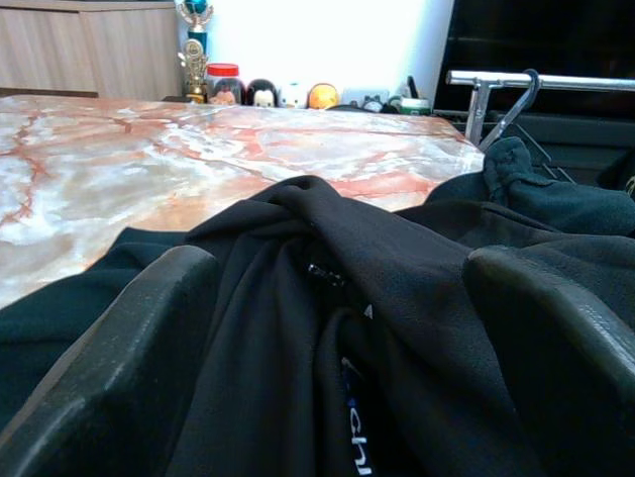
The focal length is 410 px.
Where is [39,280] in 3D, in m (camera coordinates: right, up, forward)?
(-0.194, -0.029, 0.287)

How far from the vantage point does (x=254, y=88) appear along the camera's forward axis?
1.291 metres

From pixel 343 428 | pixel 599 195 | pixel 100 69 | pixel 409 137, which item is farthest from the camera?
pixel 100 69

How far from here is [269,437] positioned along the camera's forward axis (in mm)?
124

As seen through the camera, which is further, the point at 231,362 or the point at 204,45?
the point at 204,45

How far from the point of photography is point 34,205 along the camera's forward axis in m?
0.386

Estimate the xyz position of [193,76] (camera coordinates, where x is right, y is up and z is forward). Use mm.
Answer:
(-376, 490, 1237)

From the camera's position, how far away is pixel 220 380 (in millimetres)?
132

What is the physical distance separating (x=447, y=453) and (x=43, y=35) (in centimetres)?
99.3

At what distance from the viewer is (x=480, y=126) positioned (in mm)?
688

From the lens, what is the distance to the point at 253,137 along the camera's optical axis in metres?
0.606

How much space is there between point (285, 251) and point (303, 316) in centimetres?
3.2

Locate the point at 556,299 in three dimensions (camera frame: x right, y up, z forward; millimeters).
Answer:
(42, -11, 70)

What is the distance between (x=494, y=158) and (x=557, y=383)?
196 millimetres

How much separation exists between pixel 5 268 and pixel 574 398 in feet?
1.163

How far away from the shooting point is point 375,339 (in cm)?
13.1

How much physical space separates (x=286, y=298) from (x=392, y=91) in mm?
1340

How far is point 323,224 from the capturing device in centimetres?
14.7

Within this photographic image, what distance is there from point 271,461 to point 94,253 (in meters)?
0.262

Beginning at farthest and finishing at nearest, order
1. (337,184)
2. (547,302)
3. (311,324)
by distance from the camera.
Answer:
1. (337,184)
2. (311,324)
3. (547,302)

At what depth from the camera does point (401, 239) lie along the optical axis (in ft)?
0.508

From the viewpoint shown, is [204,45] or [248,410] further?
[204,45]

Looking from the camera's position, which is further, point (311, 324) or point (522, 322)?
point (311, 324)
